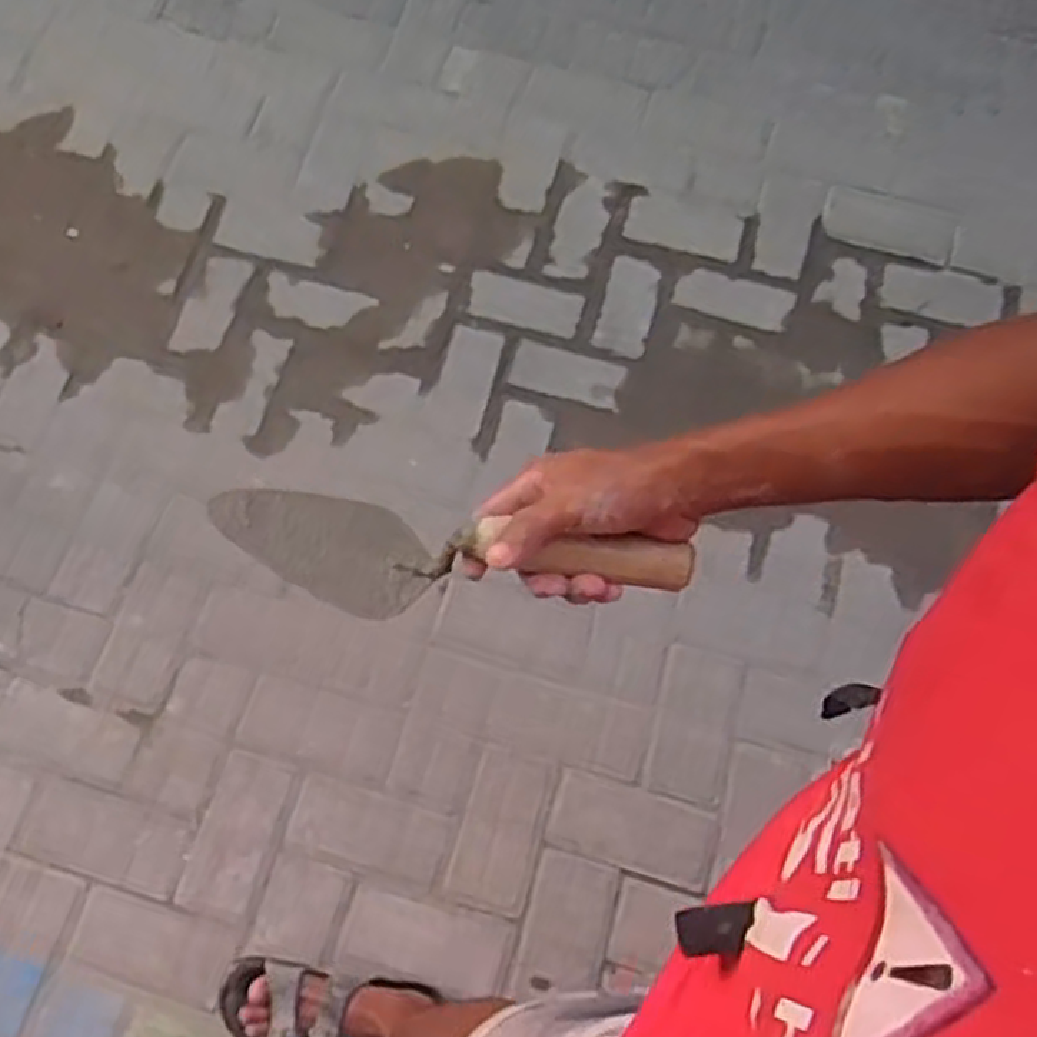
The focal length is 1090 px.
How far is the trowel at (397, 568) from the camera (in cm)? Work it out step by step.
Edges: (214, 525), (690, 583)
Actual size ≈ 27.4 cm
Size in pixels = √((690 − 214)² + (583 − 525)²) = 480 px
Distance = focal length × actual size / size in pixels = 1090 × 27.4 / 480 = 62.2 cm
